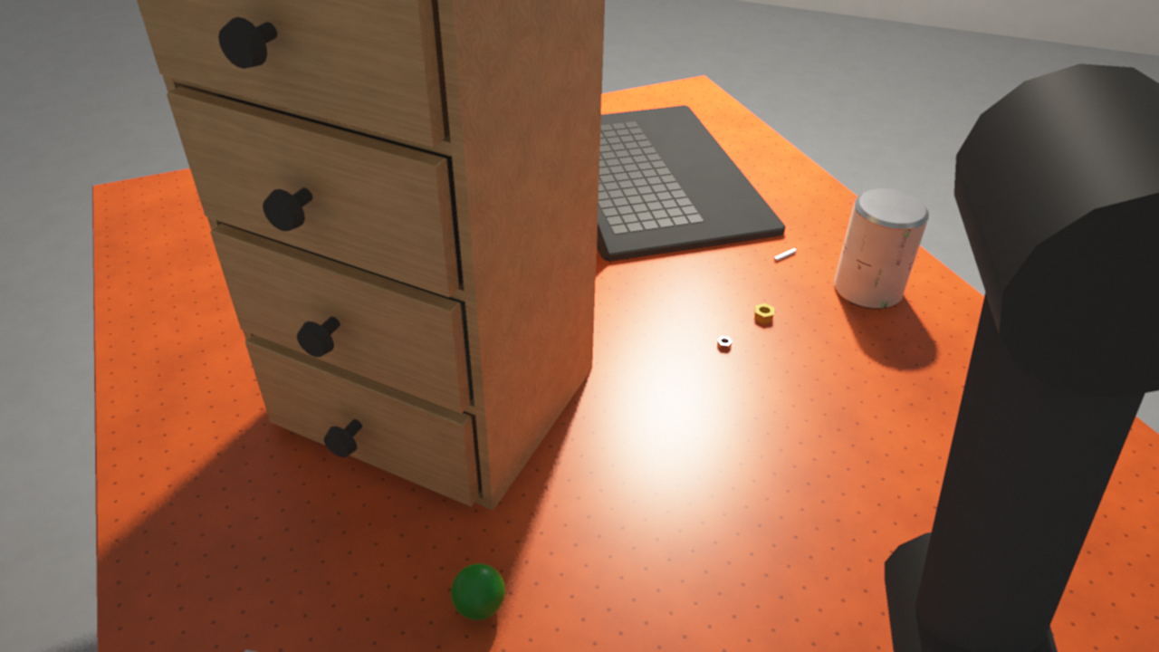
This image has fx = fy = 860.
In the real scene, the laptop @ <672, 187> and the can @ <880, 247> are separated by 300 millimeters, point to point.
Between the surface at <749, 159> and the can @ <880, 247>, the one that lies farther from the camera is the surface at <749, 159>.
The laptop @ <672, 187> appears at a camera distance of 1083 millimeters.
Of the nut @ <763, 313> and the surface at <345, 359>, the one sitting further away is the nut @ <763, 313>.
Seen from the camera, the ball @ <477, 591> lies at a depth of 613 millimeters.
The surface at <911, 233> has a depth from the camera of 858 millimeters.
Of the surface at <1058, 493> and the surface at <384, 647>, the lower depth value goes to the surface at <1058, 493>.
